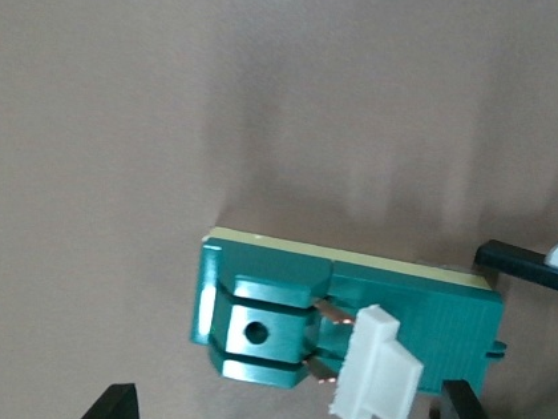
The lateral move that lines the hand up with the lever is 0.027 metres to the right.
